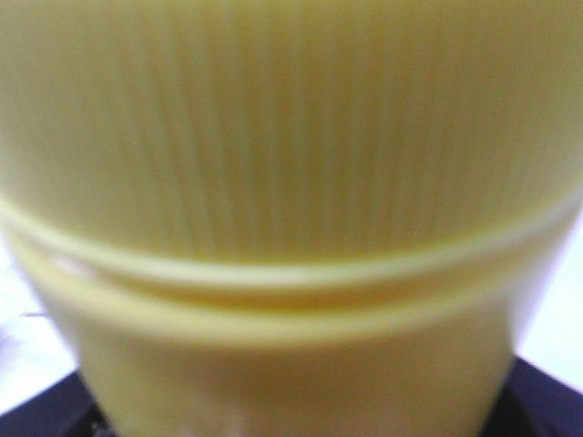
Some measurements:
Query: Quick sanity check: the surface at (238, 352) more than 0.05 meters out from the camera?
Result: Yes.
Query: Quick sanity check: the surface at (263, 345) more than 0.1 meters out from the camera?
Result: No.
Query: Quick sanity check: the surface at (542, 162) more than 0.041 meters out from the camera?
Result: Yes.
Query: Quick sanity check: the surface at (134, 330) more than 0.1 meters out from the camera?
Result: No.
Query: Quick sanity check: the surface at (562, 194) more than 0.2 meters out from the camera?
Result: No.
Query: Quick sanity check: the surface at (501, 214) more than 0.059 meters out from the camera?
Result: Yes.
